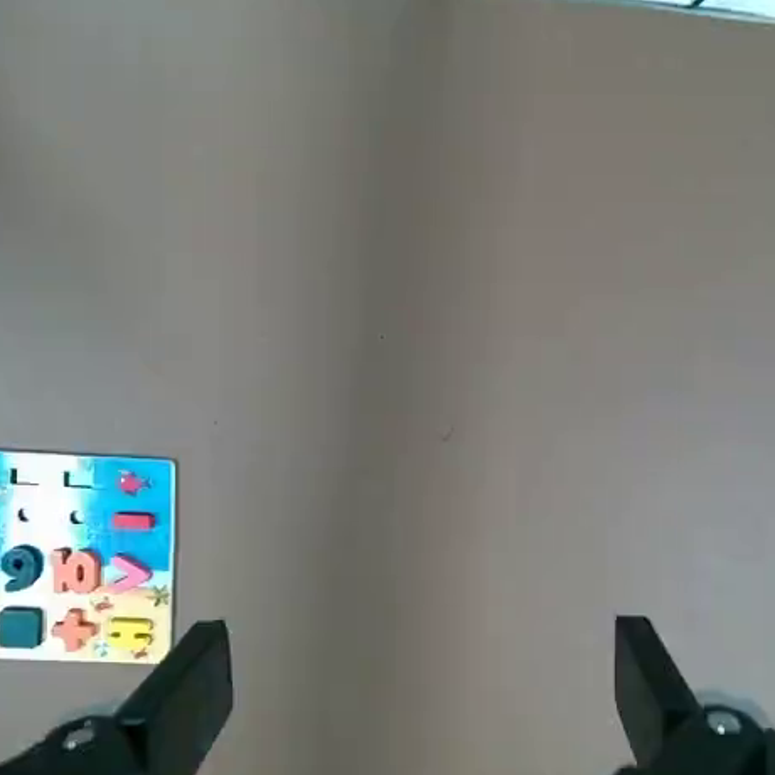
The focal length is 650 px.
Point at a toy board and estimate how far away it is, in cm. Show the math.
Location: (48, 546)
Opposite edges: (43, 660), (50, 454)
Apparent size = sqrt((50 - 43)**2 + (660 - 454)**2) = 206 px
Real size ~ 17.9 cm
Depth = focal length * real size / apparent size = 650 * 17.9 / 206 = 56.5 cm
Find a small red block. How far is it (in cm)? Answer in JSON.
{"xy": [130, 521], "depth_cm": 55.1}
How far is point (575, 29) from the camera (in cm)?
55.0
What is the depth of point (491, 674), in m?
0.57
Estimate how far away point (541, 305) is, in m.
0.56
